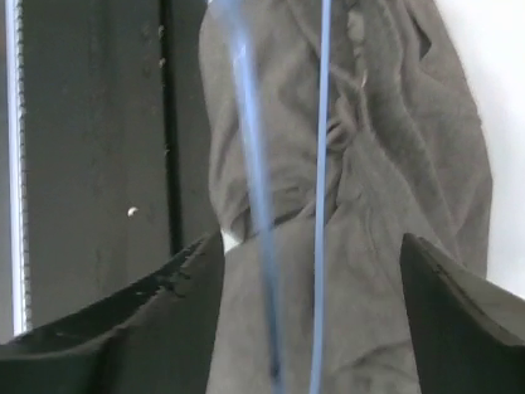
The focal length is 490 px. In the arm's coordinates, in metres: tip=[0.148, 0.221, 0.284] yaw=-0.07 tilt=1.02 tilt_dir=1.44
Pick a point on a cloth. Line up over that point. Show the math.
Cloth: pixel (407, 152)
Where the gripper would land: (289, 246)
Offset right in the image: about 0.085 m
Offset up in the image: about 0.067 m
Image right, in the arm's axes = (cos(yaw), sin(yaw)) = (cos(-0.07), sin(-0.07)) = (0.998, -0.070)
Image up, in the arm's axes = (-sin(yaw), cos(yaw)) = (0.070, 0.998)
Move = offset right * image right + offset up * image up = 0.085 * (0.998, -0.070) + 0.067 * (0.070, 0.998) = (0.090, 0.061) m
Goal = tip + move = (0.148, 0.221) + (0.090, 0.061) = (0.238, 0.282) m
Distance to move = sqrt(0.090^2 + 0.061^2) = 0.109 m
Lined up before moving (within 0.02 m)? 0.109 >= 0.02, so no
